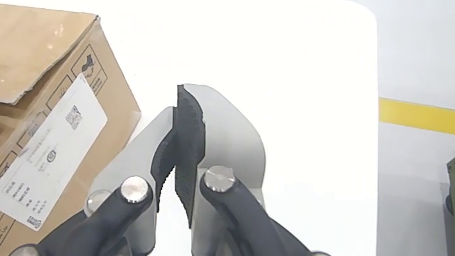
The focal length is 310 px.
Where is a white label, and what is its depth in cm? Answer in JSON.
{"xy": [52, 148], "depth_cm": 26.8}
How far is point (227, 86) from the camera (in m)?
0.418
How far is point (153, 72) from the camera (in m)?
0.456
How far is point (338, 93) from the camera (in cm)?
38.1
